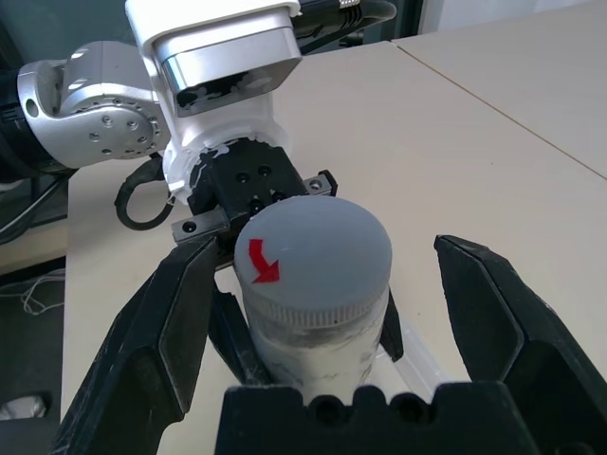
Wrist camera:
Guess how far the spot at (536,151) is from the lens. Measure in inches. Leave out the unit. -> 20.4
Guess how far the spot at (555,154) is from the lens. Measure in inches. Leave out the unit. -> 20.0
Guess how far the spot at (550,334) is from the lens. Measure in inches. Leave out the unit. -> 3.0
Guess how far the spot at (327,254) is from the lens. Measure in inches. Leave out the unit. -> 4.5
